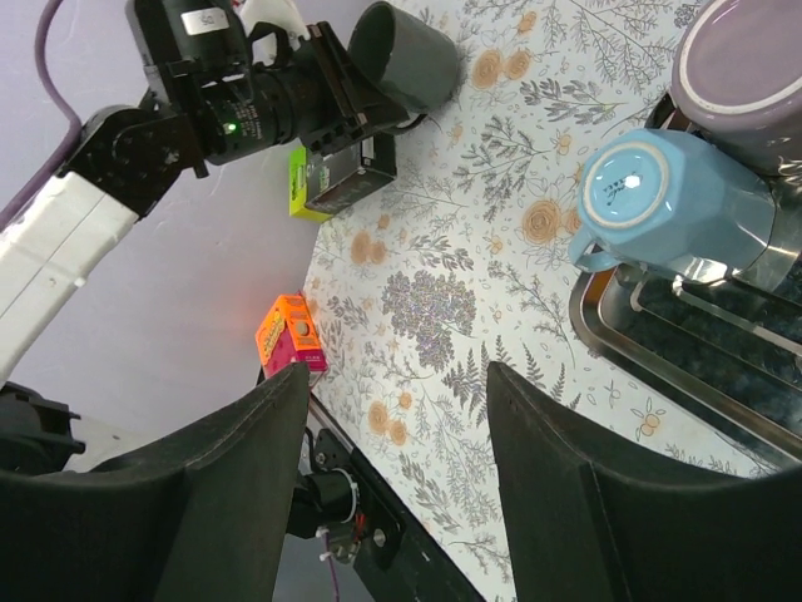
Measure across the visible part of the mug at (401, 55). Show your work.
True size ≈ 12.0 cm
Edges: (357, 24), (453, 92)
Size in pixels = √((453 - 357)² + (92 - 24)²) = 118 px
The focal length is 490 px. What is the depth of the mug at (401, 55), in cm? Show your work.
Depth = focal length · true size / size in pixels = 490 · 12.0 / 118 = 49.8 cm
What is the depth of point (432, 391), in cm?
52.6
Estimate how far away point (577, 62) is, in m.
0.419
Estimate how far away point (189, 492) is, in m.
0.065
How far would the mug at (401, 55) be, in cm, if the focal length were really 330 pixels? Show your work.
Depth = focal length · true size / size in pixels = 330 · 12.0 / 118 = 33.6 cm
